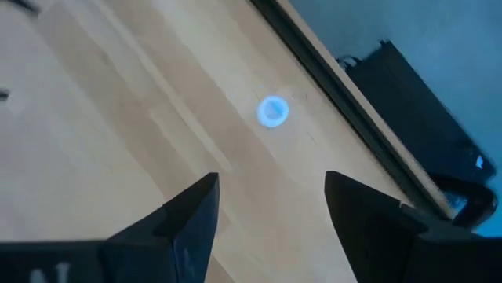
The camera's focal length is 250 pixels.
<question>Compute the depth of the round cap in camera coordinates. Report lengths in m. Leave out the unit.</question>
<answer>0.262</answer>
